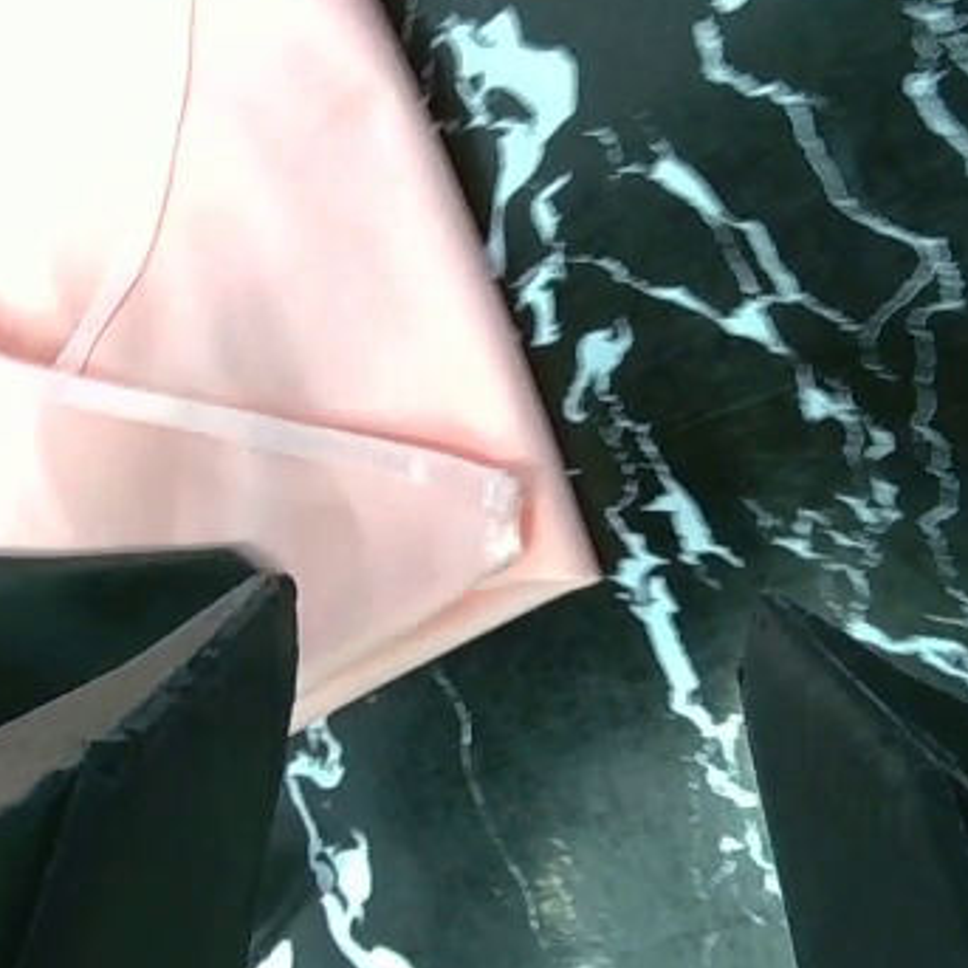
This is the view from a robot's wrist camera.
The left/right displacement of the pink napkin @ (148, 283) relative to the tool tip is 9.9 centimetres to the left.
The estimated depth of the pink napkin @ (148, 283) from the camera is 30.1 centimetres.
